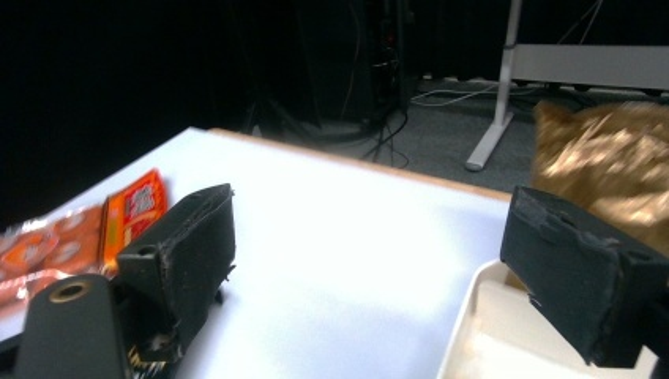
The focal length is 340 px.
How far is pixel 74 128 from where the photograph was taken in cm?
105.7

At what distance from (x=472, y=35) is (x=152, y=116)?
1702 millimetres

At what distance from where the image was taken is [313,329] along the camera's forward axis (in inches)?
12.30

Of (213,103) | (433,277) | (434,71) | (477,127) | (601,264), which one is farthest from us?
(434,71)

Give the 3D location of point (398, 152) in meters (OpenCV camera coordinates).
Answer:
(0.312, -0.176, 1.660)

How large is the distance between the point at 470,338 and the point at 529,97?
6.149ft

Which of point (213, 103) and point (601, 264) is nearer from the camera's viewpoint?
point (601, 264)

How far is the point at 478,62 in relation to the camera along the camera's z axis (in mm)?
2002

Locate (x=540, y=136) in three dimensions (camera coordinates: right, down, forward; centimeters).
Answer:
(12.3, -3.1, 20.3)

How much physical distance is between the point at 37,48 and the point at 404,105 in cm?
140.1

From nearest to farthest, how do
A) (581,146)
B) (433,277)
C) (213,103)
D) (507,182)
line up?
(581,146) < (433,277) < (507,182) < (213,103)

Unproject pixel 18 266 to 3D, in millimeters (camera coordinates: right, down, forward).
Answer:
(-384, 94, 415)

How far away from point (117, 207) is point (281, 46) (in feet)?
3.83

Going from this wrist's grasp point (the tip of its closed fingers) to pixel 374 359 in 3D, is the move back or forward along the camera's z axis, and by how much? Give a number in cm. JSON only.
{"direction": "forward", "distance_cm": 17.0}

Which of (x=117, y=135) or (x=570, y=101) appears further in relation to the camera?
(x=570, y=101)

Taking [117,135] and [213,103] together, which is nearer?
[117,135]

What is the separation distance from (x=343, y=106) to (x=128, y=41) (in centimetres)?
91.8

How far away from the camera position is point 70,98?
1.03m

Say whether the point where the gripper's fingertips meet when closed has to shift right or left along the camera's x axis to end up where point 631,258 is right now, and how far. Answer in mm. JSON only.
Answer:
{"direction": "right", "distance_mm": 44}

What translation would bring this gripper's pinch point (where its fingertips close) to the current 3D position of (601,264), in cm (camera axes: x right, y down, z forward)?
(4.2, 0.8, -4.8)

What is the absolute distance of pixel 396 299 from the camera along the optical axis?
32.2 cm

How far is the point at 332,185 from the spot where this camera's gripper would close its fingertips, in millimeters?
363

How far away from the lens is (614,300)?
0.205ft

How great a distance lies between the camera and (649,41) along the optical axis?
139.1 cm

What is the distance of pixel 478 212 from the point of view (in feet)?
1.29

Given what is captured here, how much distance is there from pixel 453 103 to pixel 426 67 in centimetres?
39.5

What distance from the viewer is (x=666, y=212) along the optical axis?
6.97 inches
